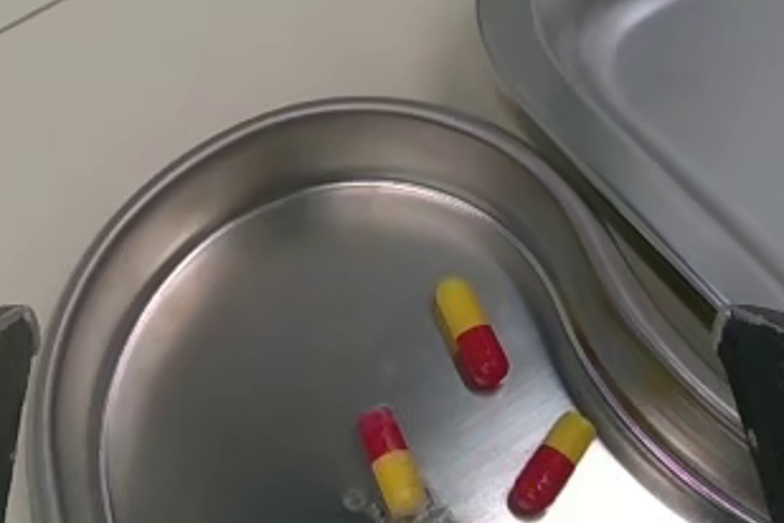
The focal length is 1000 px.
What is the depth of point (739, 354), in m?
0.097
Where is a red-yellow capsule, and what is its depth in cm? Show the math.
Location: (463, 321)
Opposite edges: (442, 280), (496, 387)
Span in pixels = sqrt((496 - 442)^2 + (387 - 280)^2) = 120 px
Real span: about 2.3 cm
Distance = focal length * real span / span in pixels = 1000 * 2.3 / 120 = 19.2 cm
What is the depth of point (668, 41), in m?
0.222
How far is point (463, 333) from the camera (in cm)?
19.1
